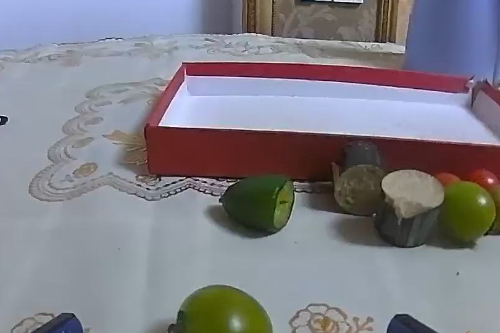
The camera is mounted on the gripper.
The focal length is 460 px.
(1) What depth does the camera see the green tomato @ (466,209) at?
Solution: 8.8 inches
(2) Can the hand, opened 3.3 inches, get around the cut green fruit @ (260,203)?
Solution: yep
